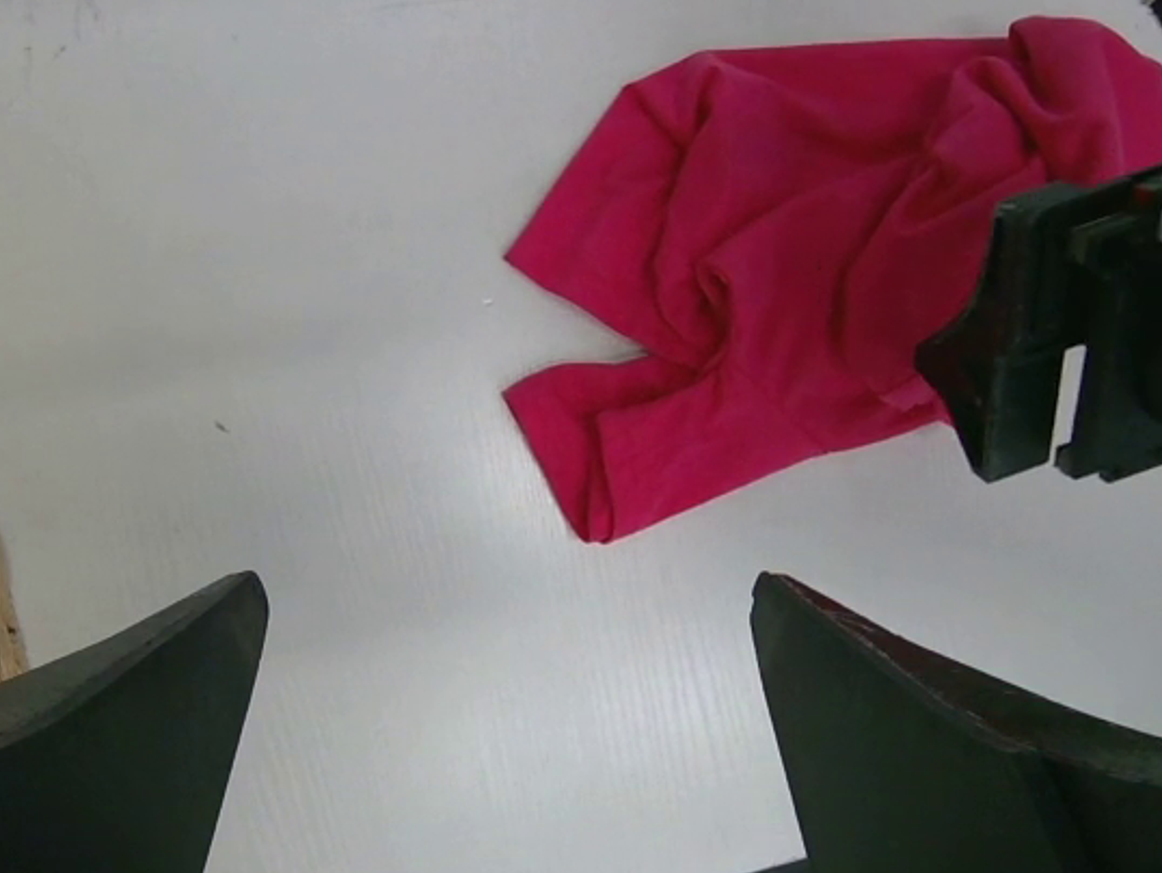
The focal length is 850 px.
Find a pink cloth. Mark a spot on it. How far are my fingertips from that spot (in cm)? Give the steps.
Where the fingertips would meet: at (504, 589), depth ≈ 14.9 cm
Pink cloth: at (772, 212), depth ≈ 38.7 cm
Forward = object depth − fingertip depth = 38.7 − 14.9 = 23.8 cm
Right of the fingertips ≈ 12.0 cm
Down from the fingertips ≈ -14.5 cm
Total distance = √(forward² + right² + down²) = √(23.8² + 12.0² + (-14.5)²) = 30.3 cm
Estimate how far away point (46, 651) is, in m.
0.381
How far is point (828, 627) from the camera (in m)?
0.115
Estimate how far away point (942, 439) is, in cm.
42.9
